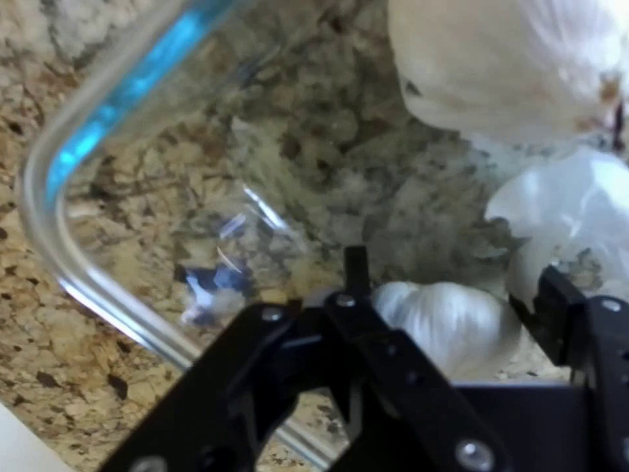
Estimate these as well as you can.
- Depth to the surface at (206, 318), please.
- 0.208 meters
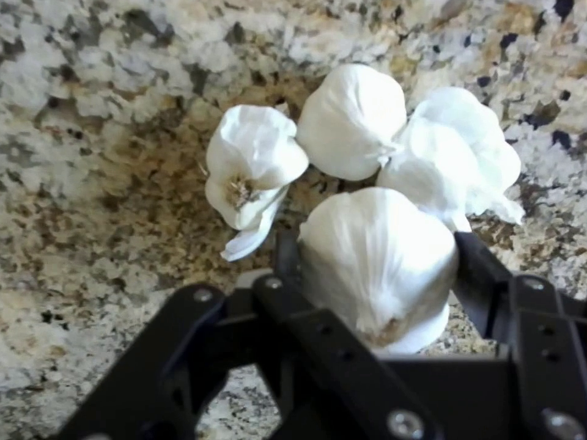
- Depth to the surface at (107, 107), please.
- 0.205 meters
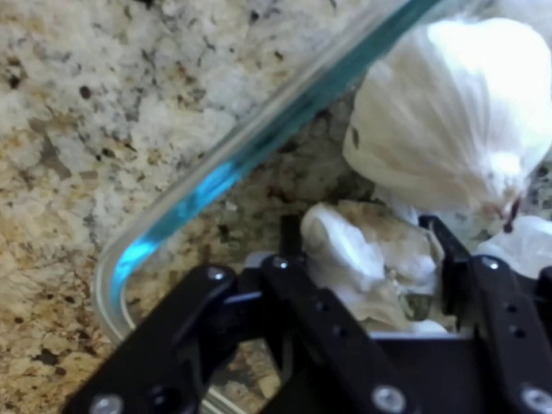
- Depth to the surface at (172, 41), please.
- 0.146 meters
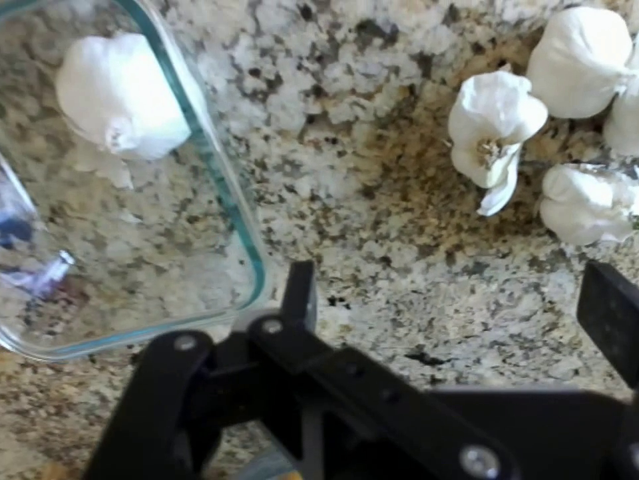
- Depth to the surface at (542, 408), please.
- 0.088 meters
